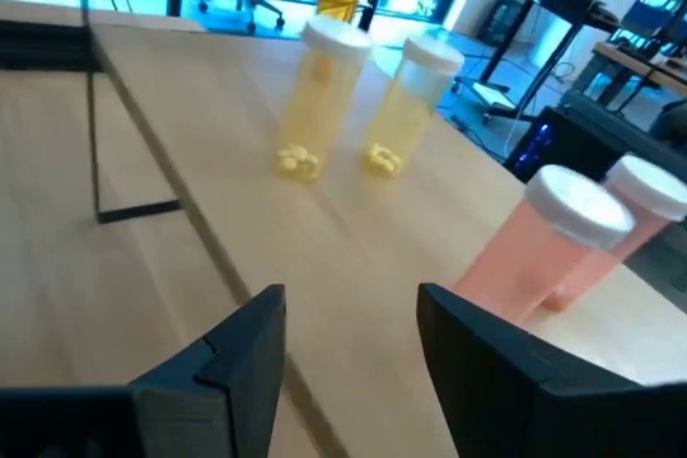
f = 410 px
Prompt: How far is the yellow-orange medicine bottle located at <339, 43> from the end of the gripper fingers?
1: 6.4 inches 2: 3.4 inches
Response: 2

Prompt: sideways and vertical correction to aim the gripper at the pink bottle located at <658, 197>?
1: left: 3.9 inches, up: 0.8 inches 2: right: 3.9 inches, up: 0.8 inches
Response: 2

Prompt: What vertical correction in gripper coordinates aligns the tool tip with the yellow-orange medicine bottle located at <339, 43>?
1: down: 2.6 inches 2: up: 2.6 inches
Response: 2

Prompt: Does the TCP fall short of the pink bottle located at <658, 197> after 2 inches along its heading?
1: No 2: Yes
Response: 1

